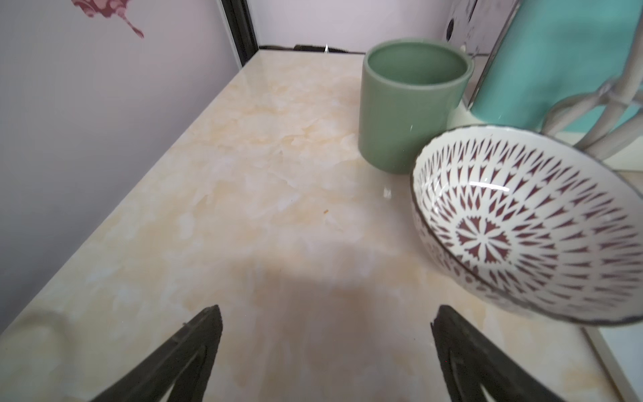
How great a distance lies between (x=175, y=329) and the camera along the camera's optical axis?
0.142 metres

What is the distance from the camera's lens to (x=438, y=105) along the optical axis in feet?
0.512

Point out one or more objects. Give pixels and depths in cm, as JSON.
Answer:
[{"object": "green cup", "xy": [406, 115], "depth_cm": 16.2}, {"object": "patterned bowl", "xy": [522, 226], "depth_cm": 14.7}]

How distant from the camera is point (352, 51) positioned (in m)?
0.407

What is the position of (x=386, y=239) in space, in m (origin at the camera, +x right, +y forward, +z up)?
(0.047, 0.170, -0.032)

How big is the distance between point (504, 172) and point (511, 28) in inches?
3.43

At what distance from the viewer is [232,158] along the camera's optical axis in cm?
23.3

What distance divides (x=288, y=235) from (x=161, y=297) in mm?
94

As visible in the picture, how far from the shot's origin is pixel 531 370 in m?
0.120

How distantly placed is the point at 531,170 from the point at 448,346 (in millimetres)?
127

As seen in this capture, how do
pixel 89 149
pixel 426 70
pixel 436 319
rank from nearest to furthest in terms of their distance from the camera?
pixel 436 319
pixel 426 70
pixel 89 149

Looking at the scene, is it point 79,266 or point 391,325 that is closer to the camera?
point 391,325

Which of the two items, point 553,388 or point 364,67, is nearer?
point 553,388

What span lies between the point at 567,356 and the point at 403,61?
218 millimetres

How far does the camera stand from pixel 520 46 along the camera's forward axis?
0.478 feet

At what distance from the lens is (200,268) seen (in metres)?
0.165

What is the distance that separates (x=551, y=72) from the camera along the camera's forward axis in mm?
148

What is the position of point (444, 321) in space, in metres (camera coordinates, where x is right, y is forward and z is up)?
(0.047, 0.088, -0.046)
